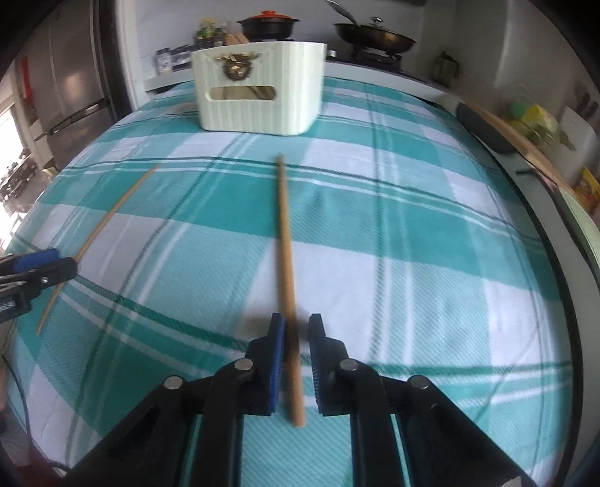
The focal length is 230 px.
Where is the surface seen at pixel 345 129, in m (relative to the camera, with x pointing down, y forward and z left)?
(-0.183, 0.283, -0.070)

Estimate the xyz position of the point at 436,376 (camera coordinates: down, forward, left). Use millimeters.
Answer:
(71, 107, -85)

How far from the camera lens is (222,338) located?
120 mm

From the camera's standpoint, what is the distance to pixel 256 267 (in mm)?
149

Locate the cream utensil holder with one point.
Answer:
(259,97)

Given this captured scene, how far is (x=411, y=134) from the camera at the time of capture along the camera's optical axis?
0.299m

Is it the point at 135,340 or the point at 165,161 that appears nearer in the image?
the point at 135,340

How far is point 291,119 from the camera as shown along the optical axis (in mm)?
241

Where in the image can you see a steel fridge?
(67,93)

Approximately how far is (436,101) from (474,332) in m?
0.703

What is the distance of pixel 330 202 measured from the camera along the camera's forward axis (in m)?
0.188

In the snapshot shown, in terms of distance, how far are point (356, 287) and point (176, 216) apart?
0.503 ft

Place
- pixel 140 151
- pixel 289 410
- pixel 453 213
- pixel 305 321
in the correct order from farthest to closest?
pixel 140 151 → pixel 453 213 → pixel 305 321 → pixel 289 410

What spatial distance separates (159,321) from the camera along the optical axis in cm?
12.2

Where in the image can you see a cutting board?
(513, 135)

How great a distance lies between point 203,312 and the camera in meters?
0.129

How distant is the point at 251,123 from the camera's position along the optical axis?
0.832ft

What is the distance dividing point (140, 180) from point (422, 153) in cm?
36.0

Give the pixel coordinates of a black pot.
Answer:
[268, 23]

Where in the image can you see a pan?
[375,35]

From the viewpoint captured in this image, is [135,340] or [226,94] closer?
[135,340]

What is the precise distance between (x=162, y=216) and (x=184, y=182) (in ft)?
0.161
